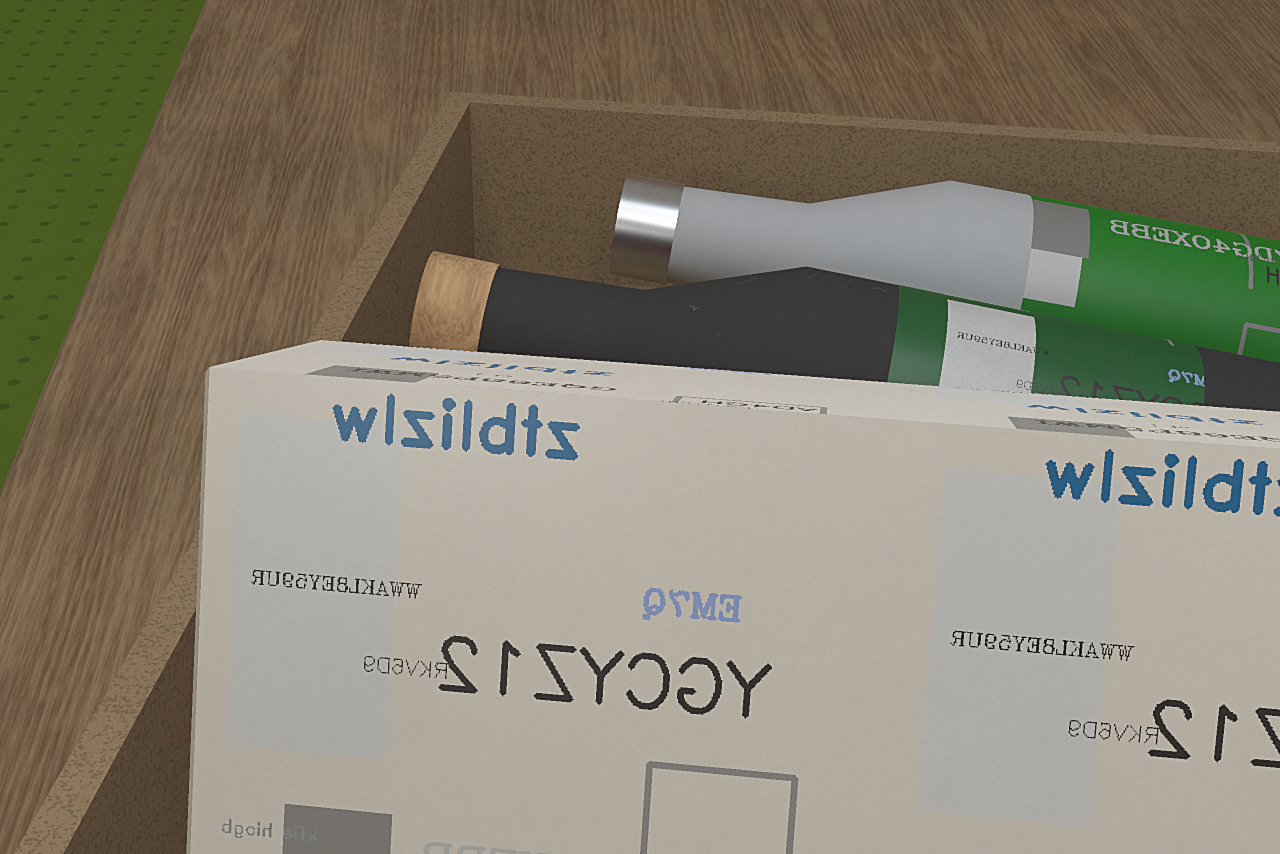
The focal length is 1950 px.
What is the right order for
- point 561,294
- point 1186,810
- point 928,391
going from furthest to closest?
1. point 561,294
2. point 928,391
3. point 1186,810

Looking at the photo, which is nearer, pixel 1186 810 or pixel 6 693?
pixel 1186 810

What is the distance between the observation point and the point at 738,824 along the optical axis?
0.836ft

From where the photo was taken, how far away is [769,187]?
0.655 m

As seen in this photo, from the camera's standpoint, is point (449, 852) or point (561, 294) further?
point (561, 294)

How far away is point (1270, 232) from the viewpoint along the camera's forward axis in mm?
641

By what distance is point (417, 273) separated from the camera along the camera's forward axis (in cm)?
59.3

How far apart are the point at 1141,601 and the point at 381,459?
9.9 cm

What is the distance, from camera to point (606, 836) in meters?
0.257

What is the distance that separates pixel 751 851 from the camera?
25.5cm

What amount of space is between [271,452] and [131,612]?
0.294m

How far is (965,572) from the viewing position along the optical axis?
248 mm

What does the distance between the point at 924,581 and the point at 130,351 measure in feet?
1.510

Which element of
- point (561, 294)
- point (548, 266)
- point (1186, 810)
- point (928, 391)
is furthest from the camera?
point (548, 266)

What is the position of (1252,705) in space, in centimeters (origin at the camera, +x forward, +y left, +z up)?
(24.6, -7.7, -3.5)

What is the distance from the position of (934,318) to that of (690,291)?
0.198 feet

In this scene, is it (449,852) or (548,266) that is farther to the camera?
(548,266)

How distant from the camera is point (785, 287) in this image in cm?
47.6

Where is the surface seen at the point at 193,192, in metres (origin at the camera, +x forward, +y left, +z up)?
(0.768, 0.176, 0.092)

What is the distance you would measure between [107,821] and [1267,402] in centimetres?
28.1

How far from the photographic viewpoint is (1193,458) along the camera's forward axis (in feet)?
0.798

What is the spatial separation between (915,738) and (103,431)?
41.7 cm

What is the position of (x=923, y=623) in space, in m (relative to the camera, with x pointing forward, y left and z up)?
(0.249, -0.036, -0.025)
